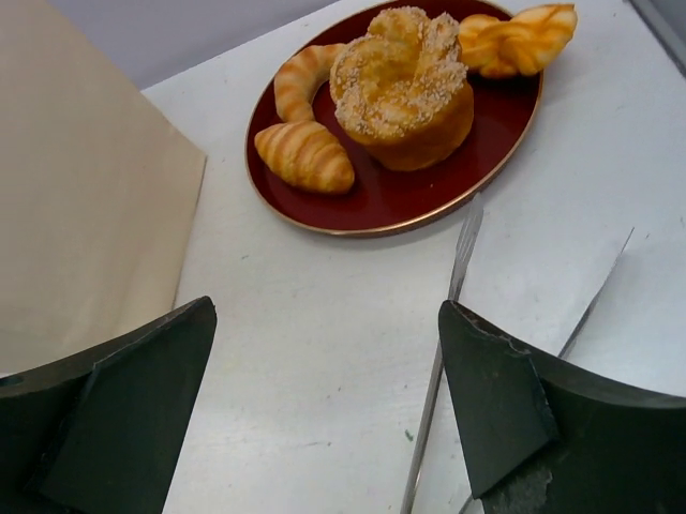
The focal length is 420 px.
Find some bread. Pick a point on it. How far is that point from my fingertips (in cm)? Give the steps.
Where the fingertips would meet: at (325, 310), depth ≈ 14.9 cm
Bread: at (301, 152), depth ≈ 39.4 cm
Forward = object depth - fingertip depth = 39.4 - 14.9 = 24.5 cm
Right of the fingertips ≈ -3.3 cm
Down from the fingertips ≈ -12.1 cm
Distance = √(forward² + right² + down²) = √(24.5² + (-3.3)² + (-12.1)²) = 27.5 cm
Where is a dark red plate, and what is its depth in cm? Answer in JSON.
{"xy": [387, 202], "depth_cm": 38.3}
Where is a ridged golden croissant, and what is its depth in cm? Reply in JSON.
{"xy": [520, 45], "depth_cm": 33.8}
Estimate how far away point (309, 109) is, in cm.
45.4
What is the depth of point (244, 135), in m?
0.507
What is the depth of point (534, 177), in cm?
34.6
